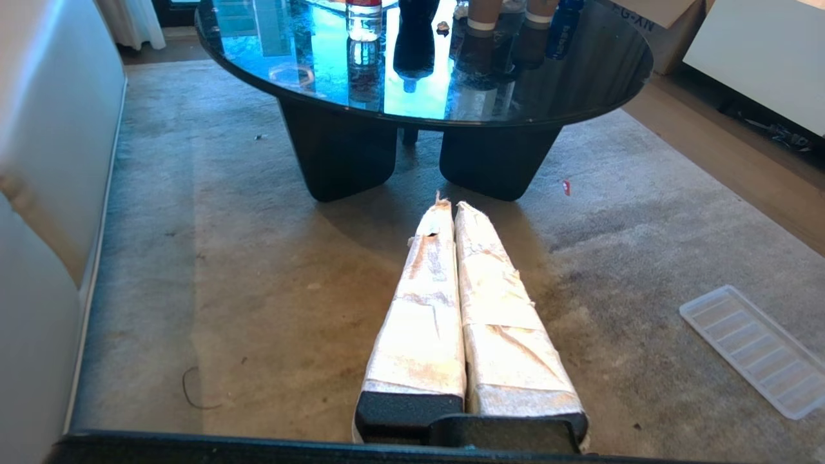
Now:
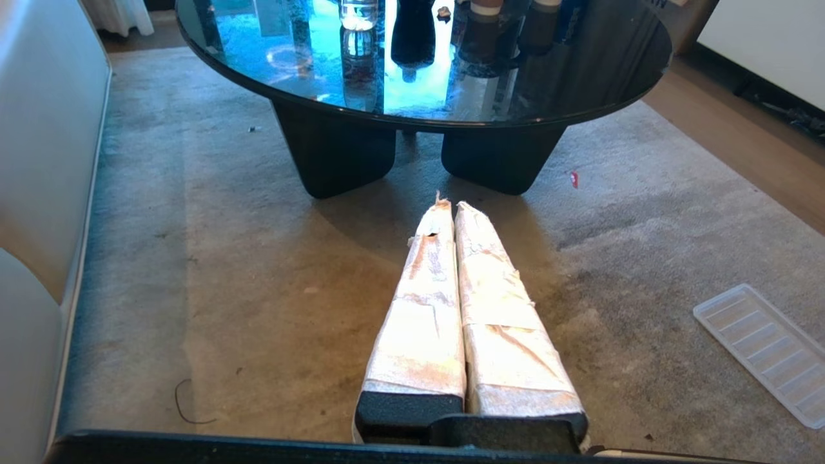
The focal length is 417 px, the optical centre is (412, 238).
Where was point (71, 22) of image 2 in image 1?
[94, 33]
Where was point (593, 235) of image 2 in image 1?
[584, 239]
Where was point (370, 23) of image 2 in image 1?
[374, 35]
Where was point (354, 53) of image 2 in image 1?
[360, 62]
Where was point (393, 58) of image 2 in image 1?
[395, 67]
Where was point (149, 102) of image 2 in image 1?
[160, 110]
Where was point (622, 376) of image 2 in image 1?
[611, 369]
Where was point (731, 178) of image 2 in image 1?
[716, 188]
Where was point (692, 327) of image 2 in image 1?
[678, 325]
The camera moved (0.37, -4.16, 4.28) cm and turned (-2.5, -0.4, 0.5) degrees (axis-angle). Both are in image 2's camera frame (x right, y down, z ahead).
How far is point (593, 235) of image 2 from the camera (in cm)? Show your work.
In image 1: (584, 239)
Lens distortion: small
Without the rotation = (584, 239) rotated by (2.5, 0.4, -0.5) degrees = (588, 219)
Parallax in y = 219 - 235 = -16 px
Pixels from centre = 219 - 238 = -19 px
Depth = (focal length * move down - pixels from centre * move ahead) / parallax = (417 * (-4.16) - (-19) * 4.28) / (-16) = (-1734.72 - (-81.32)) / (-16) = -1653.4 / (-16) = 103.3 cm
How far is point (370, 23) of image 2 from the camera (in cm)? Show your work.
In image 1: (374, 35)
Lens distortion: small
Without the rotation = (374, 35) rotated by (2.5, 0.4, -0.5) degrees = (374, 12)
Parallax in y = 12 - 23 = -11 px
Pixels from centre = 12 - 238 = -226 px
Depth = (focal length * move down - pixels from centre * move ahead) / parallax = (417 * (-4.16) - (-226) * 4.28) / (-11) = (-1734.72 - (-967.28)) / (-11) = -767.44 / (-11) = 69.8 cm
